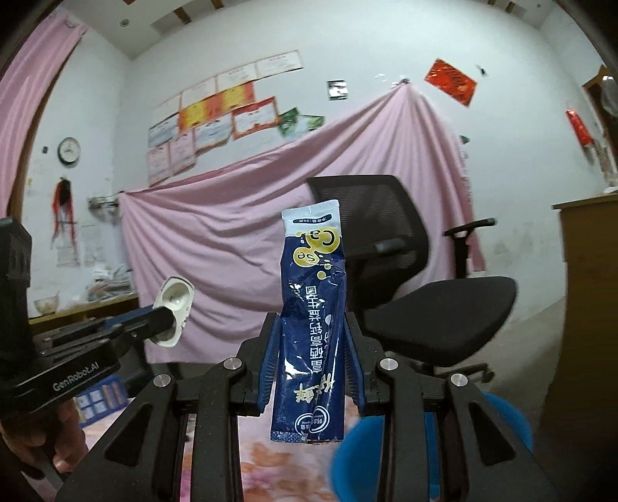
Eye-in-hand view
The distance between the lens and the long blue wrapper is 3.7 inches.
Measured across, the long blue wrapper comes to 1.2 inches.
